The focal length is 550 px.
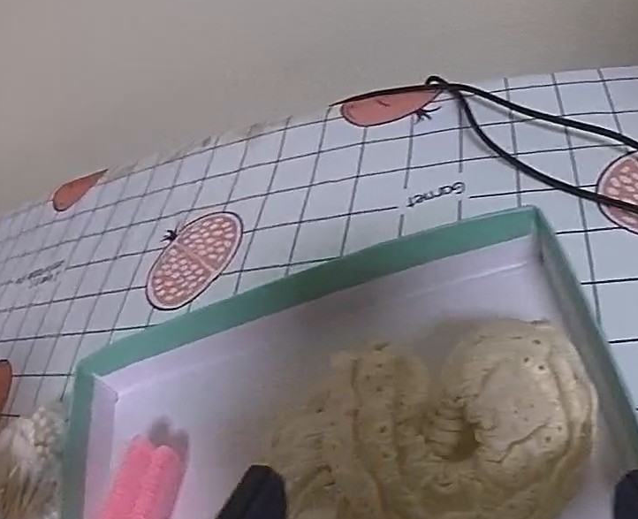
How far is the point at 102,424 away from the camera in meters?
0.247

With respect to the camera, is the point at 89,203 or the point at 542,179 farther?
the point at 89,203

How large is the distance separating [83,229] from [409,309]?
29.4 cm

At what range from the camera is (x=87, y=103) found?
1.474ft

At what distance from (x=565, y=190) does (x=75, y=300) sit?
310mm

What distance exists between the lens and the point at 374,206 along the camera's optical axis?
280 millimetres

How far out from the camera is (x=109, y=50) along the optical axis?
1.355ft

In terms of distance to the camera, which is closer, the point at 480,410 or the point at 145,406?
the point at 480,410

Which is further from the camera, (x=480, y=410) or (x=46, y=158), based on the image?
(x=46, y=158)

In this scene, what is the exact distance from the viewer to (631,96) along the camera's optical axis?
0.260 metres

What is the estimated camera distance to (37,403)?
0.988ft

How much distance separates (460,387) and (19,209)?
500 mm

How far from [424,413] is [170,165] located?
1.018 ft

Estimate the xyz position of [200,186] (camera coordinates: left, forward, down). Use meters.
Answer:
(0.082, 0.364, -0.050)

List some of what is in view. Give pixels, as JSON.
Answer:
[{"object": "teal-rimmed box", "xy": [576, 278]}]

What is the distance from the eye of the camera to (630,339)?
0.179m

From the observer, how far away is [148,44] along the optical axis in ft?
1.322

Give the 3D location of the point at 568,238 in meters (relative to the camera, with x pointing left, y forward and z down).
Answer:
(-0.108, 0.220, -0.011)
